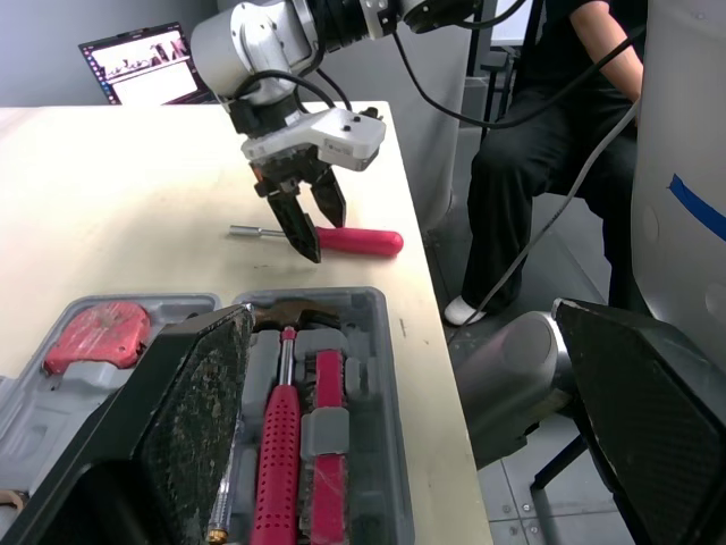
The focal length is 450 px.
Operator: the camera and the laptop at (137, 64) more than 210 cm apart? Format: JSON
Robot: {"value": false}
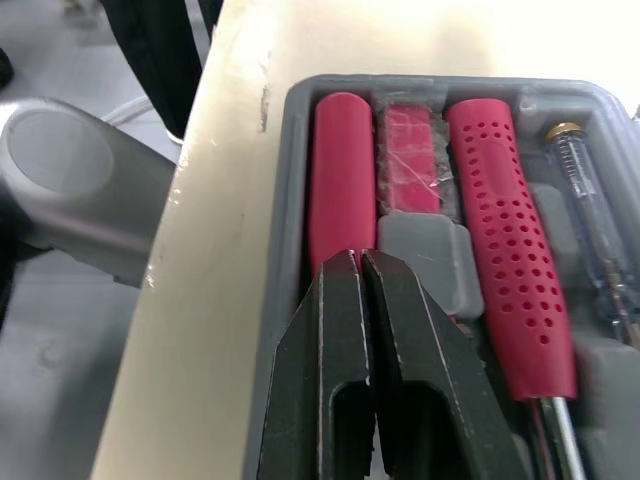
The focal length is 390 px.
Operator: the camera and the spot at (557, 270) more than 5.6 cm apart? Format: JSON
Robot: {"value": true}
